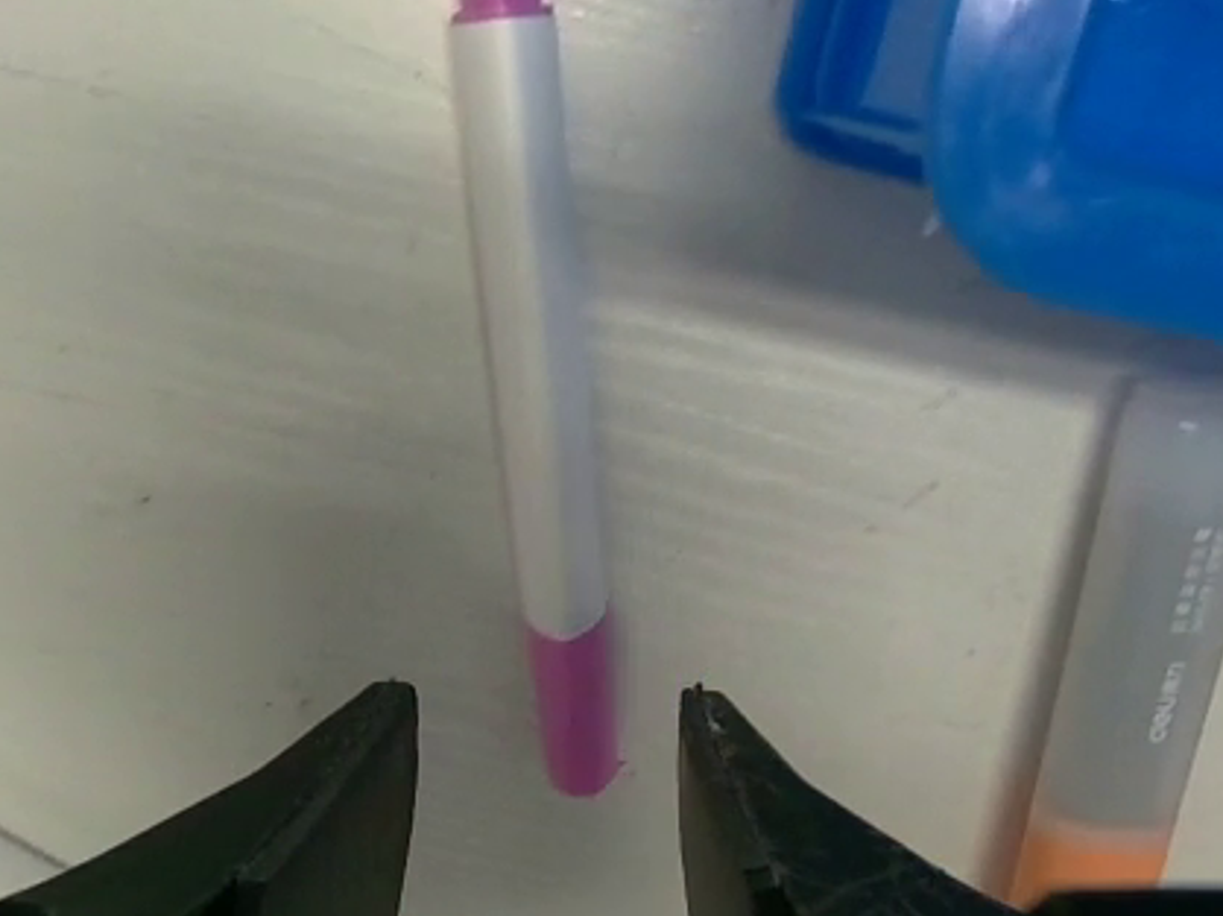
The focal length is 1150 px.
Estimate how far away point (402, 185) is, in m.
0.157
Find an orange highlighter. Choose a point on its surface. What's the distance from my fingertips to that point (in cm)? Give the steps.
Where the fingertips would meet: pixel (542, 714), depth ~ 14.9 cm
Orange highlighter: pixel (1163, 662), depth ~ 17.6 cm
Forward = object depth - fingertip depth = 17.6 - 14.9 = 2.7 cm
Right of the fingertips ~ 9.5 cm
Down from the fingertips ~ -0.5 cm
Total distance = sqrt(forward**2 + right**2 + down**2) = sqrt(2.7**2 + 9.5**2 + (-0.5)**2) = 9.9 cm
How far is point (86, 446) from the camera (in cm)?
17.1
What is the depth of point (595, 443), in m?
0.173
